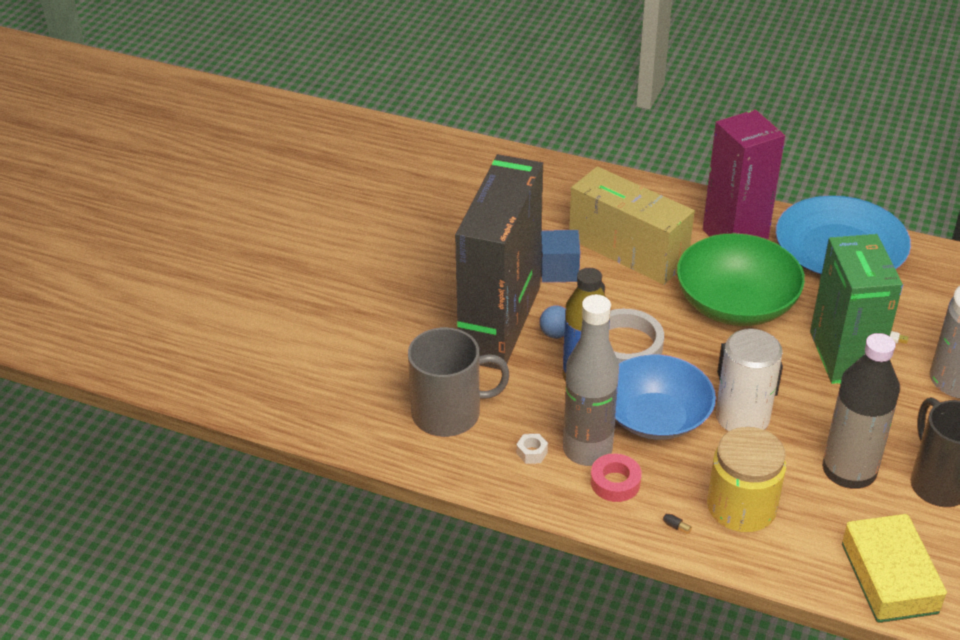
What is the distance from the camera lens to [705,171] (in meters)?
3.664

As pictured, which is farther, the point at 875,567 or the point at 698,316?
the point at 698,316

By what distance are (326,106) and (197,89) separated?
0.219 m

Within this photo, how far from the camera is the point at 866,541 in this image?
155.4 centimetres

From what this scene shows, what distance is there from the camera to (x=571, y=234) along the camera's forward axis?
6.351 feet

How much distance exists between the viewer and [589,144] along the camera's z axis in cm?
375.7

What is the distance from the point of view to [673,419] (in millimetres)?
1741

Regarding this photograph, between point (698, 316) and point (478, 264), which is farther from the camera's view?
point (698, 316)

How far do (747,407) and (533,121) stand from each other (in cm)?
225.0

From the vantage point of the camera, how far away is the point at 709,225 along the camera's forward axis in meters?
1.996

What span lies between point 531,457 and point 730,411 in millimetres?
245

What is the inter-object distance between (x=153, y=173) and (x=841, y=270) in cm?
102.8

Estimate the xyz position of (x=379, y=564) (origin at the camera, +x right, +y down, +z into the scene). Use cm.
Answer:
(-19.3, 47.0, 273.7)

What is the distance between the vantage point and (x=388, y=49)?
13.502 feet

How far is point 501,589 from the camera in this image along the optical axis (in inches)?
105.92

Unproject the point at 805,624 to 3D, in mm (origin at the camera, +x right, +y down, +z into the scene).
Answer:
(355, 332, 1552)

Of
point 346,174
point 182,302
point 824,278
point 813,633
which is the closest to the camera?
point 824,278

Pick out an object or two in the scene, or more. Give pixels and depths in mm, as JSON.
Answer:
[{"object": "cube", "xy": [560, 255], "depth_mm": 1908}, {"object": "bottle", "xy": [862, 416], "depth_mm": 1582}]
